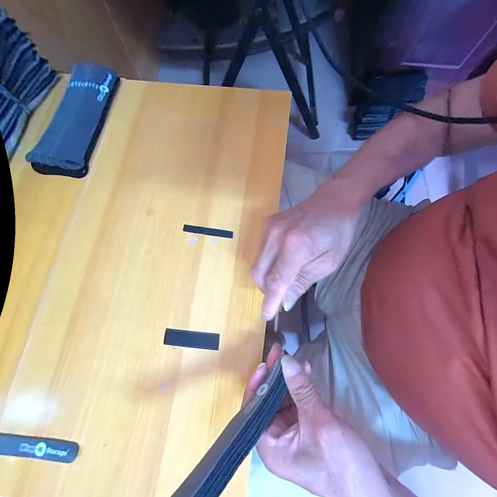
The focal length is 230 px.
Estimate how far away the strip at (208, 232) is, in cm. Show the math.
Edges: (183, 227), (233, 235)
Physical size: about 7.1 cm
Size in the image = sqrt((233 - 183)^2 + (235 - 227)^2) = 51 px
Depth = focal length * physical size / size in the image = 230 * 7.1 / 51 = 32.0 cm
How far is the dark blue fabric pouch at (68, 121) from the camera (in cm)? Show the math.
Edges: (91, 64), (52, 175)
Physical size: about 19.0 cm
Size in the image = sqrt((91 - 52)^2 + (175 - 64)^2) = 118 px
Depth = focal length * physical size / size in the image = 230 * 19.0 / 118 = 37.0 cm
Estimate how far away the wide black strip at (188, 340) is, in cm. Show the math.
Edges: (164, 336), (219, 342)
Physical size: about 7.0 cm
Size in the image = sqrt((219 - 164)^2 + (342 - 336)^2) = 55 px
Depth = focal length * physical size / size in the image = 230 * 7.0 / 55 = 29.3 cm
